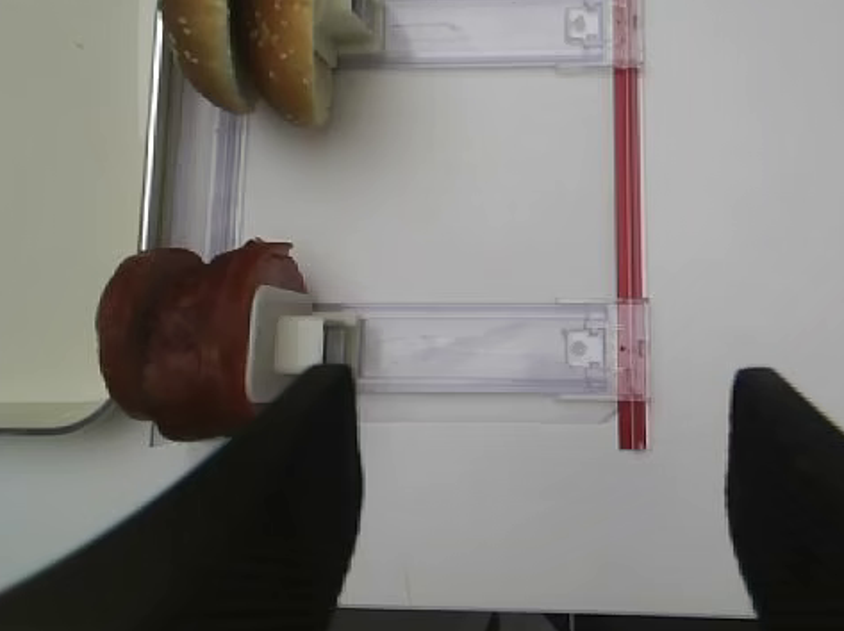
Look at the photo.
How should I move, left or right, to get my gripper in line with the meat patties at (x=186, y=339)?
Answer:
left
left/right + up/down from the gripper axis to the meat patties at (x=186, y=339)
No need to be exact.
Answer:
12 cm left and 8 cm down
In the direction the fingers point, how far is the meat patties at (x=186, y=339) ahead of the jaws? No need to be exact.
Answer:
15 cm
